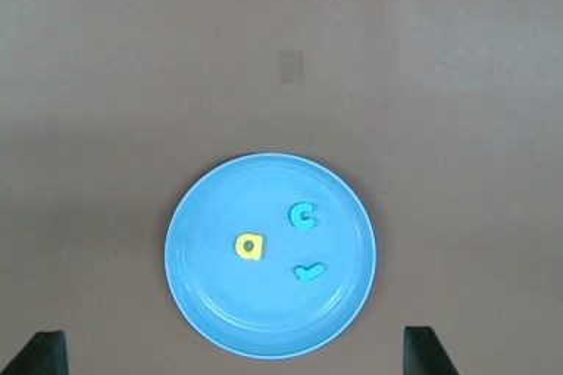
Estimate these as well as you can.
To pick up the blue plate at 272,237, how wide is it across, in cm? 20.0cm
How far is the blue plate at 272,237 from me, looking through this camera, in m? 0.552m
